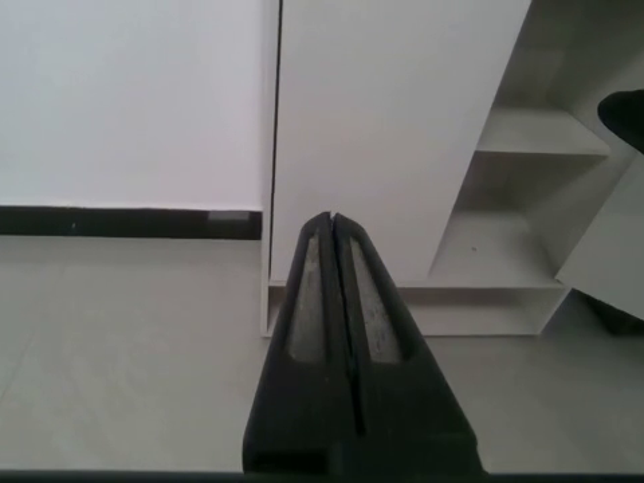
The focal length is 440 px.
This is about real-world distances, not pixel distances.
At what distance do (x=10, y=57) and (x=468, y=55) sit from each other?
2.420ft

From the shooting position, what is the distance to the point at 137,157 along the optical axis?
84.8 centimetres

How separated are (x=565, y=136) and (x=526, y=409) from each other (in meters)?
0.478

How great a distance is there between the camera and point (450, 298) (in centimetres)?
92.7

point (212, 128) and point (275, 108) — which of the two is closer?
point (275, 108)

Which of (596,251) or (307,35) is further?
(596,251)

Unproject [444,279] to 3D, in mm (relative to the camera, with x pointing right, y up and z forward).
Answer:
(215, -68, 791)

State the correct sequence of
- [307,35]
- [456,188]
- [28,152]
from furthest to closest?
[28,152] → [456,188] → [307,35]

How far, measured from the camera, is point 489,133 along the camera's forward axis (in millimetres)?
718

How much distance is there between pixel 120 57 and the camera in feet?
2.417

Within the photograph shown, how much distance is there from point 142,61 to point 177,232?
0.361 m

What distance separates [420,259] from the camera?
728 mm

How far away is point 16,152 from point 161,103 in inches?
12.04

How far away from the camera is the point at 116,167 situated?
85.3 cm

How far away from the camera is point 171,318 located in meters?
0.811

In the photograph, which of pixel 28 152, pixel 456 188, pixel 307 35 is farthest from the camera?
pixel 28 152

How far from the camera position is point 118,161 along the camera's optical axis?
0.846 metres

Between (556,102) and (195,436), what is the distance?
0.861 m

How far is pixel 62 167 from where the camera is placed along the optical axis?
32.97 inches

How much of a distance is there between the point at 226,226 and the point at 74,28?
457mm

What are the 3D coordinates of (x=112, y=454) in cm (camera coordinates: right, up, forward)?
(-31.2, -31.6, 62.0)

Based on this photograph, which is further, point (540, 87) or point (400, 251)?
point (540, 87)

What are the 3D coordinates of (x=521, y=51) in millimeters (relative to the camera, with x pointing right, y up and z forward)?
(356, 341, 807)
